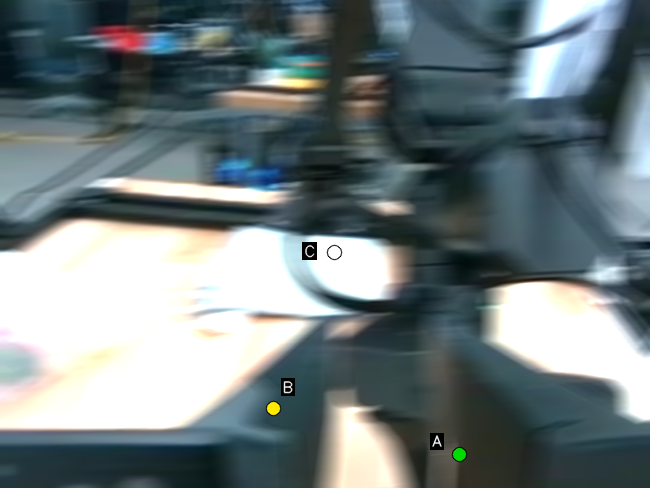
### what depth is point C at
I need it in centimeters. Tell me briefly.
About 65.0 centimetres from the camera.

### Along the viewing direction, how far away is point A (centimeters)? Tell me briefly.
About 8.5 centimetres from the camera.

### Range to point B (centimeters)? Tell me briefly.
The camera is 6.4 centimetres from point B.

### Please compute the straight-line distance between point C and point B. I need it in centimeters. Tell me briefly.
The distance is about 58.6 centimetres.

